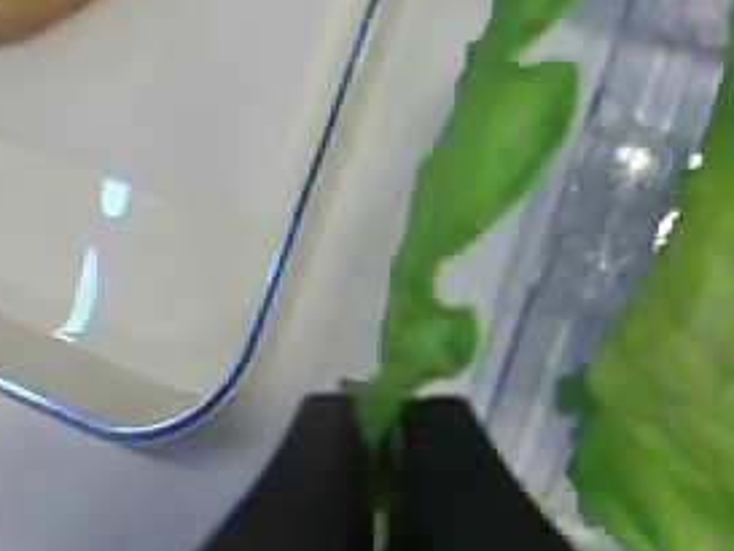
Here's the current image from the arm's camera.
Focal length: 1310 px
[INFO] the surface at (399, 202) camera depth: 0.28m
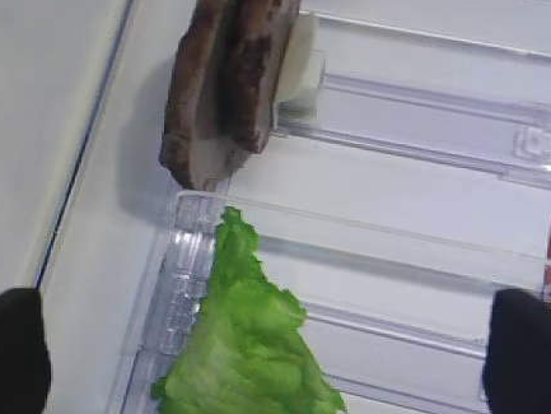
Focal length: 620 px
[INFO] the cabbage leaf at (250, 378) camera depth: 0.21m
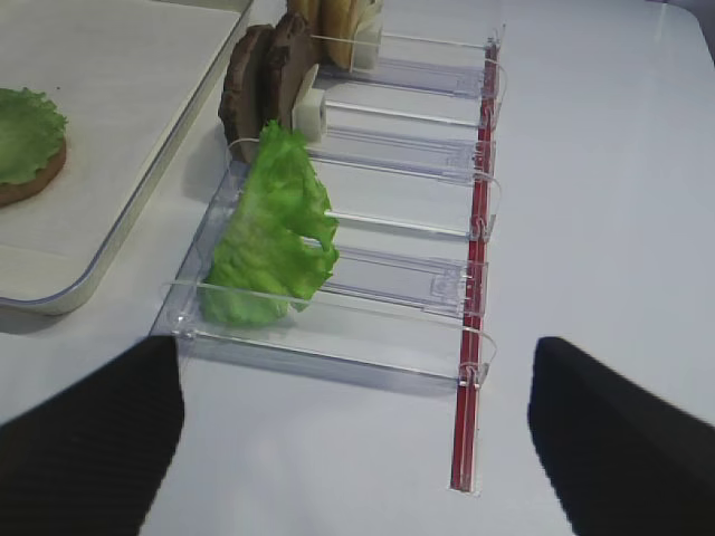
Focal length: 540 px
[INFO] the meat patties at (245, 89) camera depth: 0.33m
